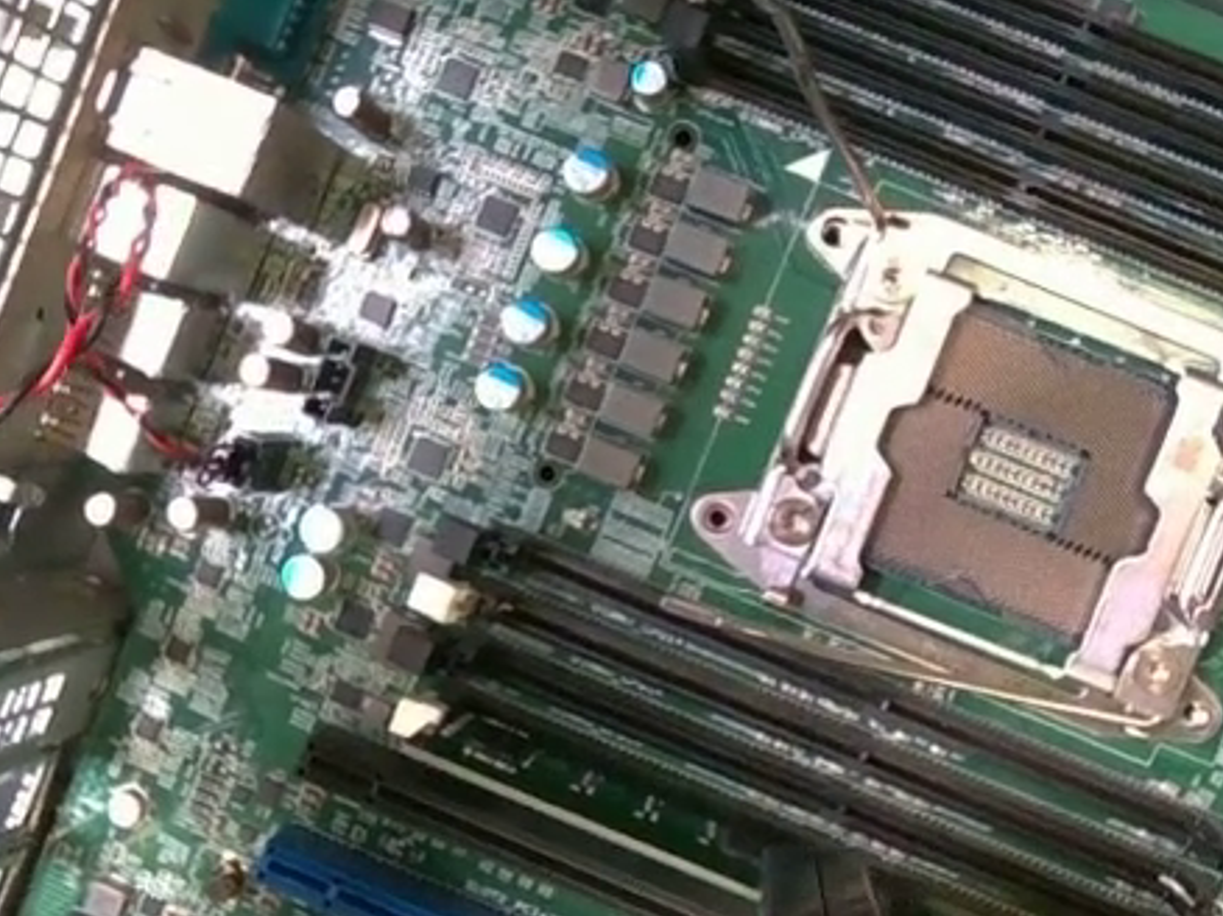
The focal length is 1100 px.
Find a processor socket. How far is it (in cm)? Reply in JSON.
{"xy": [1017, 487], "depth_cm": 20.0}
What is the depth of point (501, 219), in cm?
20.3
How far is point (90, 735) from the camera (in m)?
0.209
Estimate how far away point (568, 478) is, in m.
0.204
